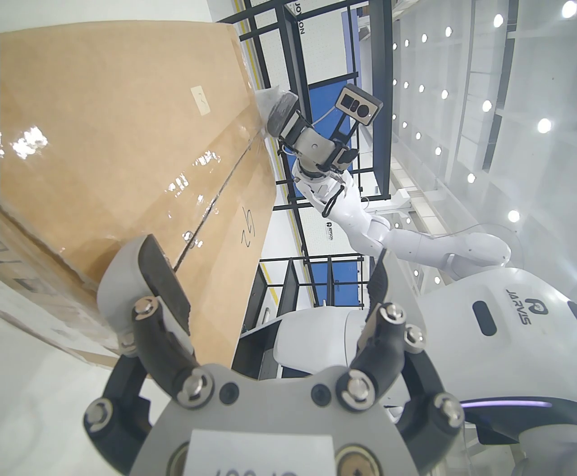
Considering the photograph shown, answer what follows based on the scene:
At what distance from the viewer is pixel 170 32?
0.446 feet

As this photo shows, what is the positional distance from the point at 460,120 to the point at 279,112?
5.543m

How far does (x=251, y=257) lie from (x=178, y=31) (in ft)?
0.682

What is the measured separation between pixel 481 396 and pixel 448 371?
2.22 inches

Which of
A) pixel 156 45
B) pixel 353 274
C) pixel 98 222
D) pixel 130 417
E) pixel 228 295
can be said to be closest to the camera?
pixel 130 417

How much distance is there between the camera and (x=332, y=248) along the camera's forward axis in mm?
3810

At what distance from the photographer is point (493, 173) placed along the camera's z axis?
12.562 ft

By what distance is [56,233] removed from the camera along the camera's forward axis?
0.073 metres

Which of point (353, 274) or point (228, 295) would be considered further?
point (353, 274)

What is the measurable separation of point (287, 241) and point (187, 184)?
2.991 metres

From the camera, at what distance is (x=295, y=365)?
1.674 feet

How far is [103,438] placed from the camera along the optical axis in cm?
5.5

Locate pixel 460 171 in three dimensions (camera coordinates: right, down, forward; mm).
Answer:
(3753, -1437, 4194)

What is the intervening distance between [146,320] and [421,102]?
635.3 centimetres

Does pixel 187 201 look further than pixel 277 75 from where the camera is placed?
No

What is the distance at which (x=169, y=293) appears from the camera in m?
0.088

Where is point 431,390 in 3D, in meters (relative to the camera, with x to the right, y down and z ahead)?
(0.050, 0.048, 0.066)

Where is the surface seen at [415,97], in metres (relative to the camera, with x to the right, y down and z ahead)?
(3.098, -3.198, 4.571)

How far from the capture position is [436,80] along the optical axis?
162.45 inches

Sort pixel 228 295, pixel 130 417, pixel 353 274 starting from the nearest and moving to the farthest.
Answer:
pixel 130 417, pixel 228 295, pixel 353 274

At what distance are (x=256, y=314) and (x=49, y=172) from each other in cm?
191.4

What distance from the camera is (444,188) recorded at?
4.532 metres

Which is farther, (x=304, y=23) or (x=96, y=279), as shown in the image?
(x=304, y=23)
